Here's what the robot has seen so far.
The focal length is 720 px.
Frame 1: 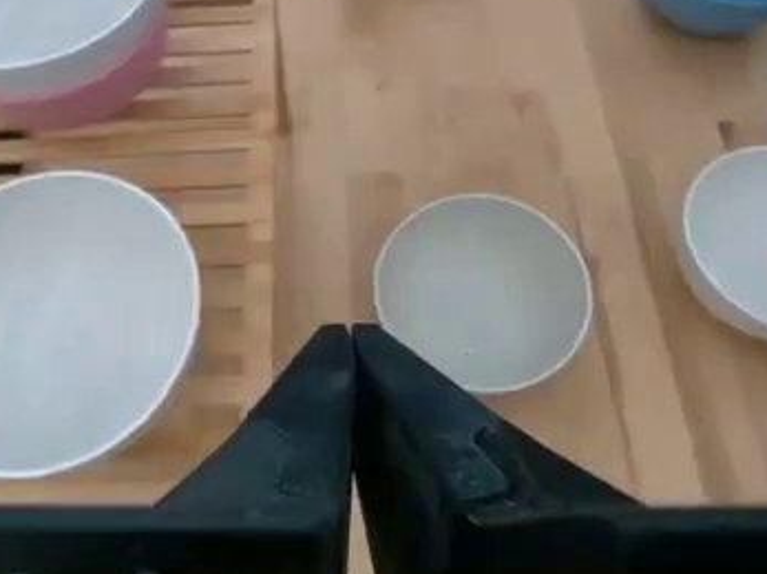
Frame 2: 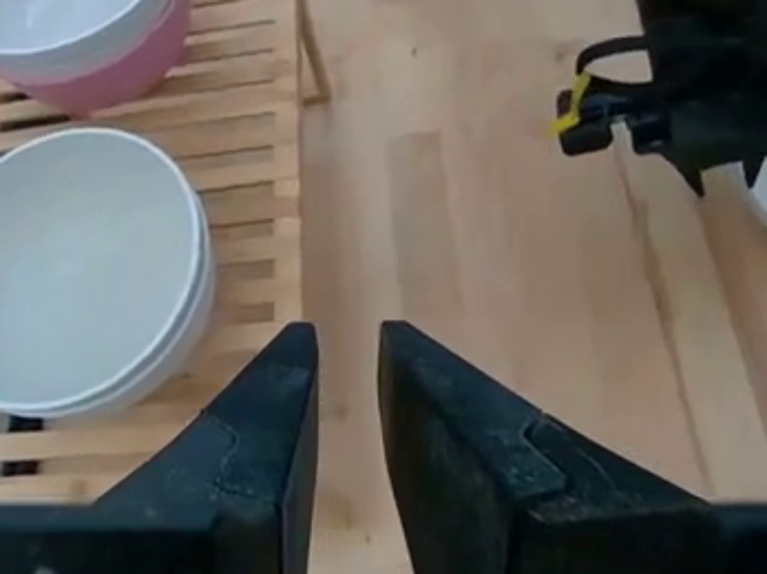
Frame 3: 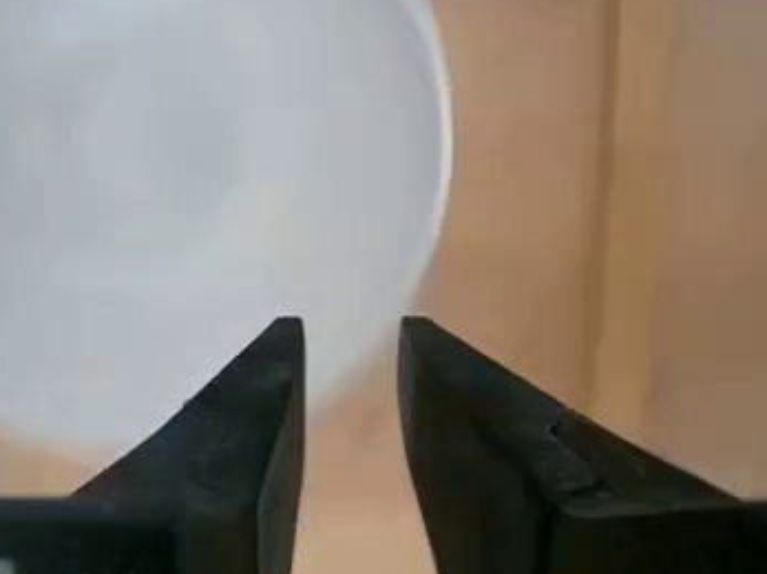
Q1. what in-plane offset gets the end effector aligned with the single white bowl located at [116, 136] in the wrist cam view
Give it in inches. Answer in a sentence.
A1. Adjust 2.7 in to the left and 0.2 in up.

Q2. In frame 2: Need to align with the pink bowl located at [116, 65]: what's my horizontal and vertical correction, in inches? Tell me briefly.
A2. 4.7 in to the left and 0.1 in up.

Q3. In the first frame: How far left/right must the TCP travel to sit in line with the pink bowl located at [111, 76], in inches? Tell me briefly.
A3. Estimate: 4.5 in to the left.

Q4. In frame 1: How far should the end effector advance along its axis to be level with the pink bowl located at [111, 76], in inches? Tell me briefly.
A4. 12.1 in ahead.

